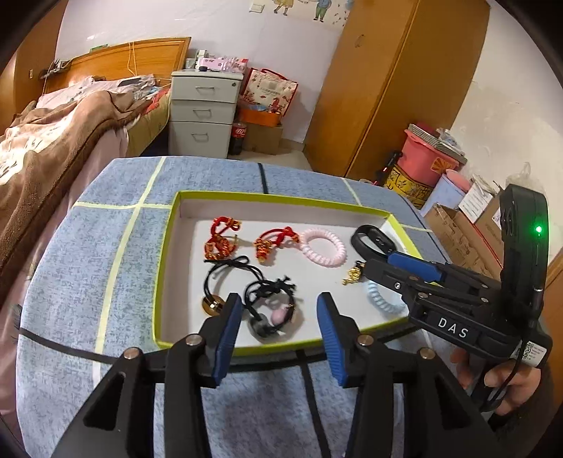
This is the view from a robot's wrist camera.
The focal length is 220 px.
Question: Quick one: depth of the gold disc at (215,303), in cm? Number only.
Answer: 15.3

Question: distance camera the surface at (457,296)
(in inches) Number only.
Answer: 4.0

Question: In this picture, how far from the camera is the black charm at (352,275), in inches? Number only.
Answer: 8.3

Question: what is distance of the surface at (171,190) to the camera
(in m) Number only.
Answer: 0.238

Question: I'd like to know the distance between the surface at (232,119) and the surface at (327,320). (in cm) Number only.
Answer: 126.7

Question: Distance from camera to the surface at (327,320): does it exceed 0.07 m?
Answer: Yes

